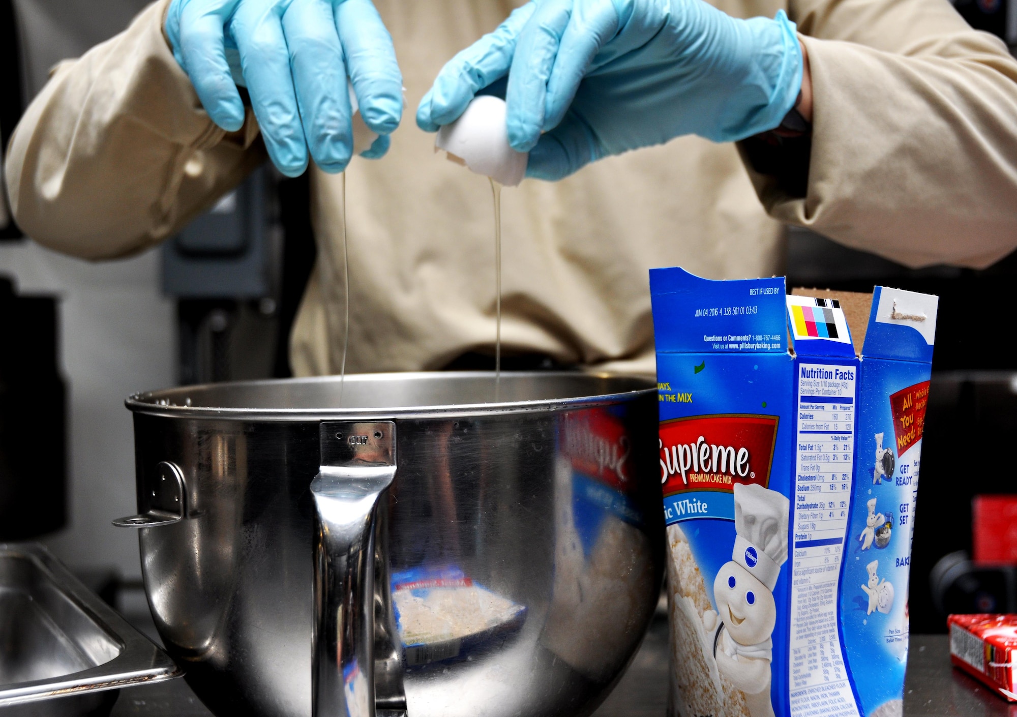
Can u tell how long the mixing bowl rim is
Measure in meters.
0.216 m.
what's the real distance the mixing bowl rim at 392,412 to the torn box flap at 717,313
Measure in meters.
0.146 m.
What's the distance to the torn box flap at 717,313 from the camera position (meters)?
0.479 m.
